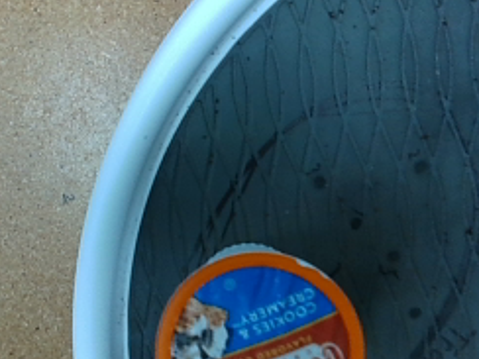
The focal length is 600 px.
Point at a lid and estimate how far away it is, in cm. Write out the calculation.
Location: (260, 342)
Endpoints: (158, 338), (362, 338)
Apparent span = 362 - 158 = 204 px
True span ≈ 4.9 cm
Depth = focal length × true span / apparent span = 600 × 4.9 / 204 = 14.4 cm
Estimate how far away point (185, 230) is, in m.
0.19
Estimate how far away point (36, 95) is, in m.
0.36
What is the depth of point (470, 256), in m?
0.18
